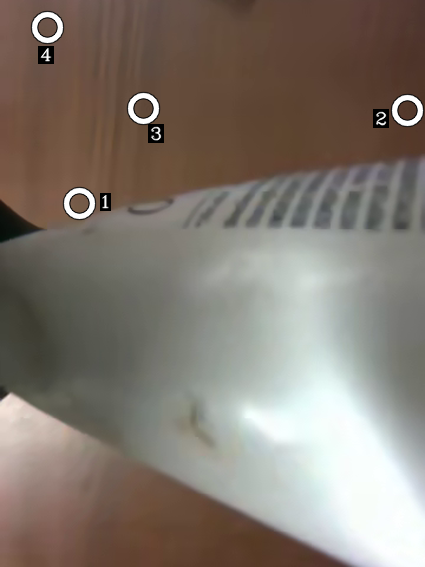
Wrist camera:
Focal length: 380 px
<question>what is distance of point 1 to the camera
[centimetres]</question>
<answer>Close to 31.4 cm.</answer>
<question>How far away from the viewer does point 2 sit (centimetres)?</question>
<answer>Roughly 28.0 cm from the viewpoint.</answer>
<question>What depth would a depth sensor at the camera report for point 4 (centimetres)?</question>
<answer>Approximately 30.8 cm.</answer>
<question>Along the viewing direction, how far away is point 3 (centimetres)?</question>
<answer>Point 3 sits about 30.2 cm away.</answer>
